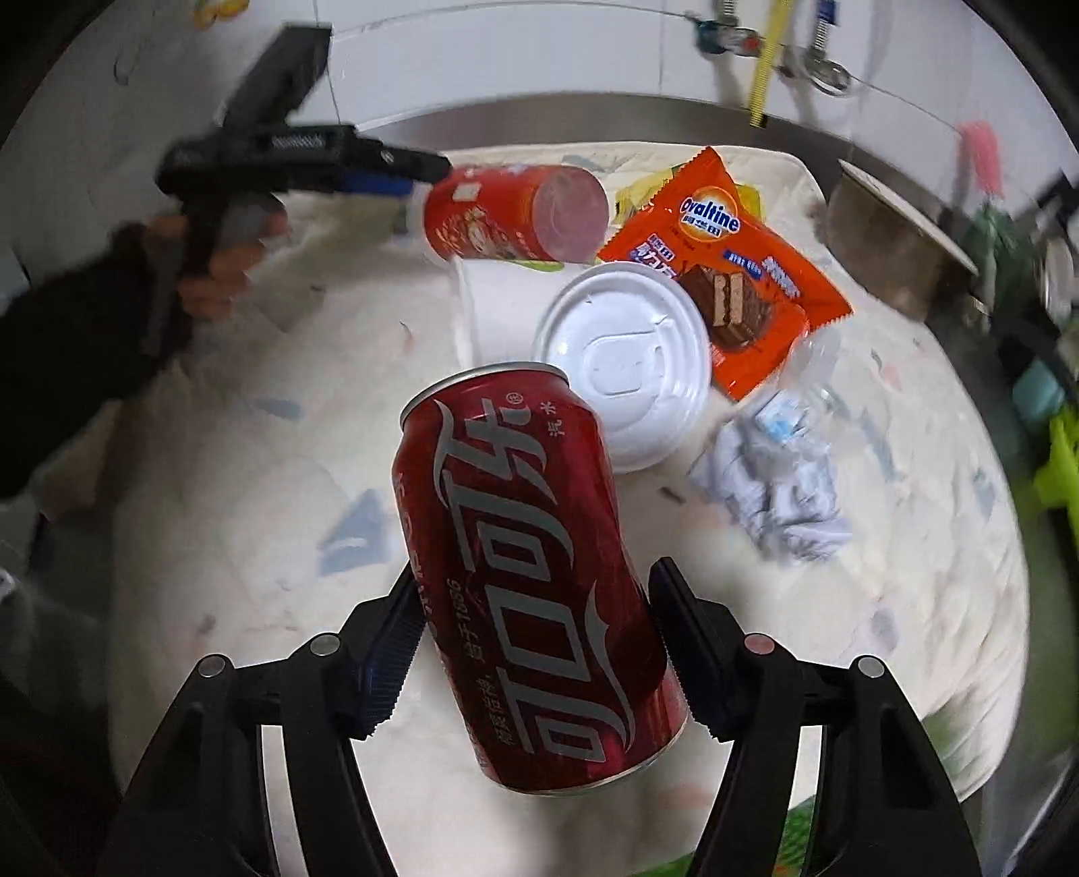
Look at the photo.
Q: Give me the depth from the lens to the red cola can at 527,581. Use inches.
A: Close to 3 in.
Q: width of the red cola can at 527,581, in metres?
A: About 0.05 m across.
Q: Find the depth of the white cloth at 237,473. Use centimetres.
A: It's roughly 17 cm from the lens.
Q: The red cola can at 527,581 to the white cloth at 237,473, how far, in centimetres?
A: Somewhere around 17 cm.
